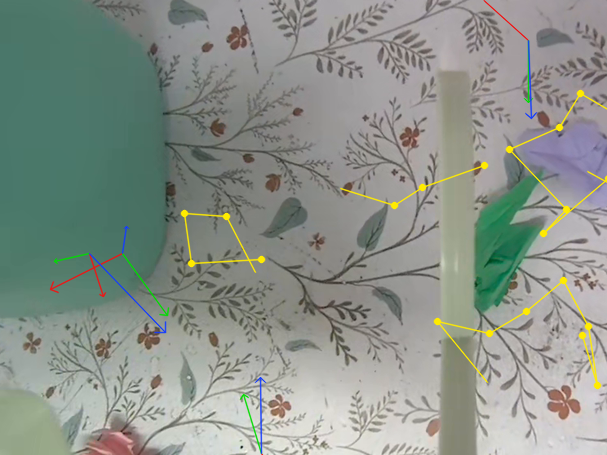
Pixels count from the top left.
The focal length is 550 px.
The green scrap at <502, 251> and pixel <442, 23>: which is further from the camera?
pixel <442, 23>
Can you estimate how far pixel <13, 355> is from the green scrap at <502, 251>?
14.0 in
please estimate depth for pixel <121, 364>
16.5 in
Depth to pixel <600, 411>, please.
10.8 in
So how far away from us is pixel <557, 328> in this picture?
11.5 in
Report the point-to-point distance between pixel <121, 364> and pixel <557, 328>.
11.6 in
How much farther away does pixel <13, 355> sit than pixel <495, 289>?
6.3 in
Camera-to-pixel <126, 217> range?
14.8 in
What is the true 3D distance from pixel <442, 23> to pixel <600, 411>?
9.8 in
